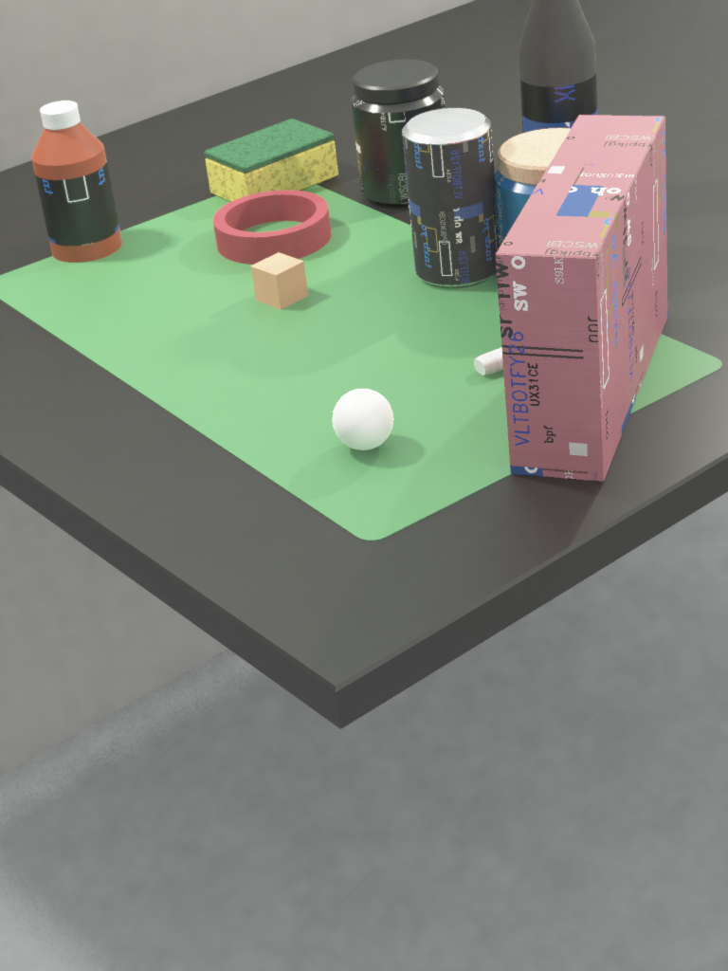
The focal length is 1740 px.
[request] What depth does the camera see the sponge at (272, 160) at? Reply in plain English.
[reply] Its depth is about 1.49 metres.
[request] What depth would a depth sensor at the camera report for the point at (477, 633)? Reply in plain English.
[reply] The point at (477, 633) sits about 0.99 metres away.
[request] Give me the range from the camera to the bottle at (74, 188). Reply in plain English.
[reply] The depth is 1.41 metres.
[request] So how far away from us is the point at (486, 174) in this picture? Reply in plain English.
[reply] I'd estimate 1.28 metres.
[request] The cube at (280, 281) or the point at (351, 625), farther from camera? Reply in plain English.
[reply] The cube at (280, 281).
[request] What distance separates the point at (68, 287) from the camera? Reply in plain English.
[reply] The point at (68, 287) sits about 1.40 metres away.
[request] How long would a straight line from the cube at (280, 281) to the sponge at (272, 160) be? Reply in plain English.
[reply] Roughly 0.21 metres.
